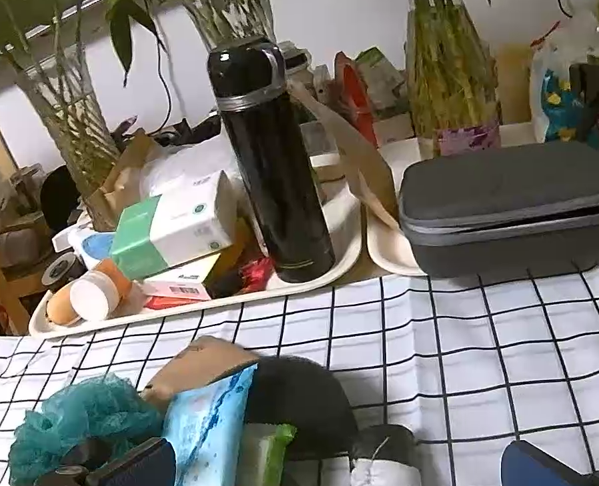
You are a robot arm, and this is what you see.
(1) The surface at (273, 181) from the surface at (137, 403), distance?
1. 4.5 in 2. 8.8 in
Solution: 2
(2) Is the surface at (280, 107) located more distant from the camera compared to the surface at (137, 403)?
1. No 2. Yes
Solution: 2
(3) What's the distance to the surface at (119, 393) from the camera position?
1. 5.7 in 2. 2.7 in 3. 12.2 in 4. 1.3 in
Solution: 3
